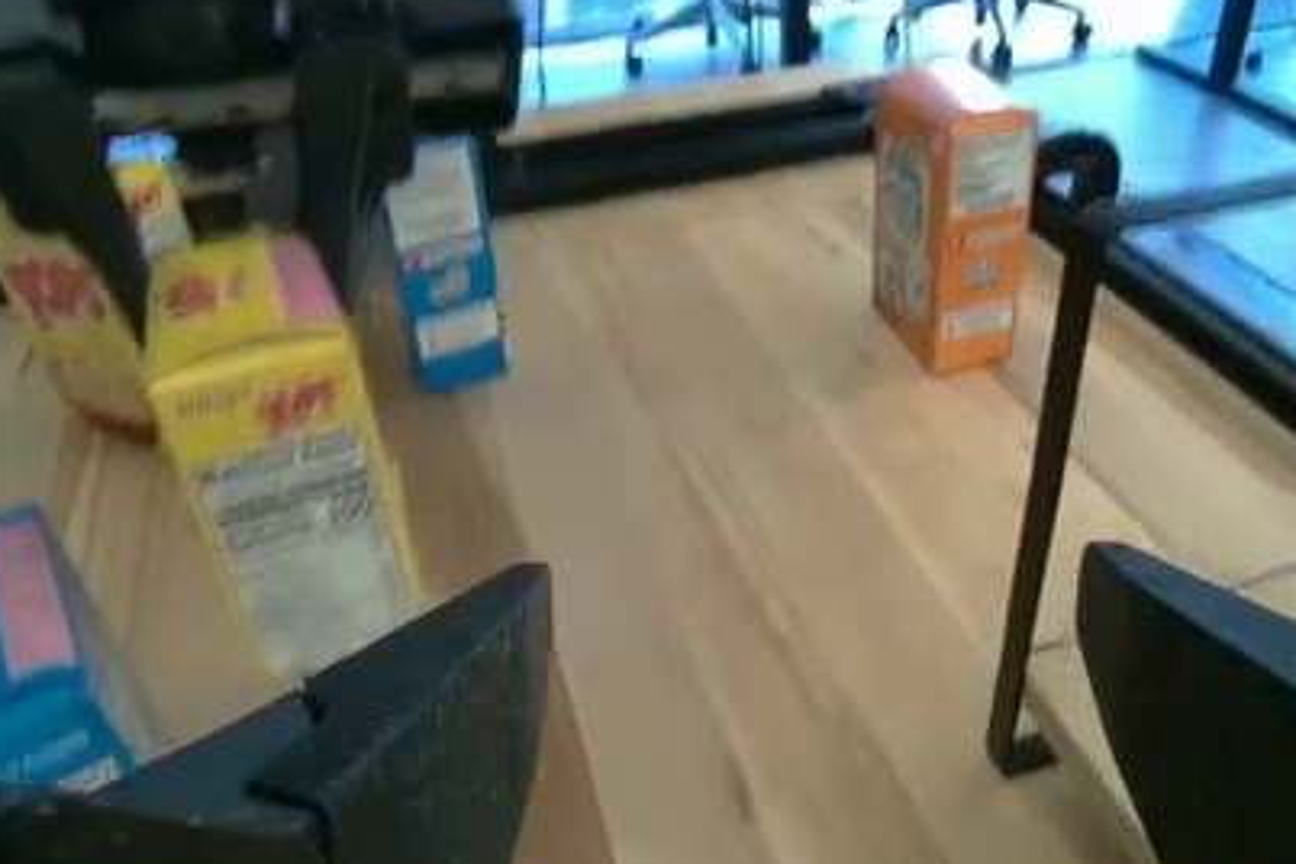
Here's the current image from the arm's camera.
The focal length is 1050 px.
Prompt: Which half of the photo should I crop off to remove the yellow box at (269, 427), right or left?
[A] right
[B] left
Response: B

Prompt: If this image were projected onto a see-through screen, is the orange box at (955, 137) on the left or right for viewers behind the screen?
[A] left
[B] right
Response: A

Prompt: Would it be wrong to say the orange box at (955, 137) is in the right half of the picture?
[A] no
[B] yes
Response: A

